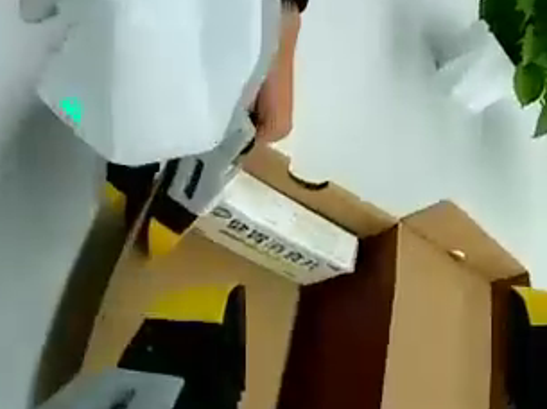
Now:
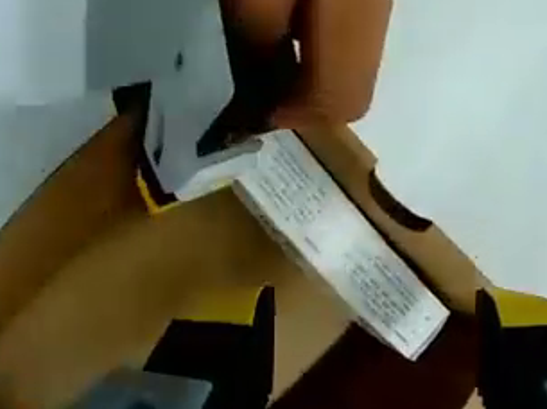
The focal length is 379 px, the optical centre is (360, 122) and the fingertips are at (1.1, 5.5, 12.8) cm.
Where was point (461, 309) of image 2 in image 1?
[365, 234]
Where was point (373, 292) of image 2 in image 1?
[314, 237]
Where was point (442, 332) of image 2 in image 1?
[359, 252]
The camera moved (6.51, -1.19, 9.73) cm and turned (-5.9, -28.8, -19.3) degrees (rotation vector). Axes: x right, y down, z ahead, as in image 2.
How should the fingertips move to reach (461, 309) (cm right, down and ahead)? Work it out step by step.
In image 1: (365, 234)
Lens distortion: too large to triangulate
Depth ≈ 15.0 cm
Right of the camera ≈ 4.5 cm
Down from the camera ≈ 8.4 cm
From the fingertips = (right, down, depth) − fingertips = (4.5, 8.4, 15.0) − (1.1, 5.5, 12.8) = (3.4, 2.9, 2.2) cm
Between the fingers? no
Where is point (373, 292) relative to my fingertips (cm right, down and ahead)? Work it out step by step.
In image 1: (314, 237)
Lens distortion: significant, but it mostly cancels in the depth
Corrected for the turn = (314, 237) rotated by (5.9, 28.8, 19.3) degrees = (476, 210)
Shift in x = 476 − 373 = 103 px
Pixels from centre = 476 − 360 = 116 px
Depth = (focal length × move right − pixels from centre × move ahead) / shift = (379 × 6.51 − 116 × 9.73) / 103 = (2467.29 − 1128.68) / 103 = 1338.61 / 103 = 13.0 cm
Right of the camera ≈ 0.5 cm
Down from the camera ≈ 6.3 cm
From the fingertips = (right, down, depth) − fingertips = (0.5, 6.3, 13.0) − (1.1, 5.5, 12.8) = (-0.6, 0.8, 0.2) cm
Between the fingers? yes
